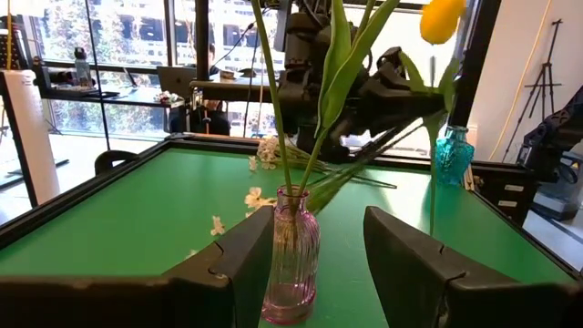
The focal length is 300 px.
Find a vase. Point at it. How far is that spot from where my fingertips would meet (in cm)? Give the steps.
Where the fingertips would meet: pixel (321, 218), depth: about 11.0 cm
Vase: pixel (454, 150), depth: about 66.6 cm
Forward = object depth - fingertip depth = 66.6 - 11.0 = 55.6 cm
Right of the fingertips: about 35.3 cm
Down from the fingertips: about -5.6 cm
Distance = sqrt(forward^2 + right^2 + down^2) = sqrt(55.6^2 + 35.3^2 + (-5.6)^2) = 66.1 cm
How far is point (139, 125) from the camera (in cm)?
301.2
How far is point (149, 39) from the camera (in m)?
2.972
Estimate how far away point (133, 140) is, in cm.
301.5
